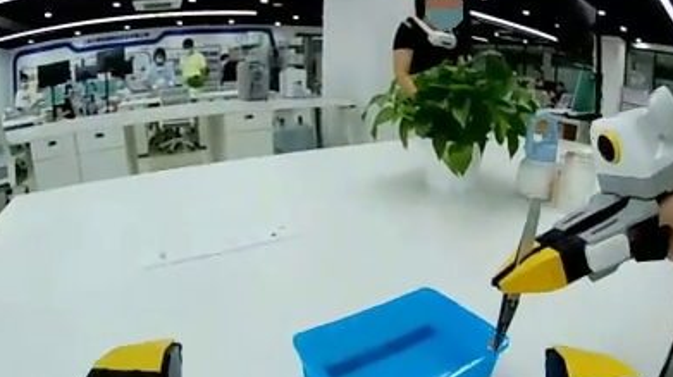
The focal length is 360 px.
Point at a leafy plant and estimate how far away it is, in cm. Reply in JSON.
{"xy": [469, 104], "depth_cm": 70.9}
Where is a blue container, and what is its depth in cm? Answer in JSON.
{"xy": [391, 364], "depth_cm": 32.8}
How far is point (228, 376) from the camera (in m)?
0.299
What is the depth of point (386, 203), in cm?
78.0
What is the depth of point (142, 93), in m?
4.325
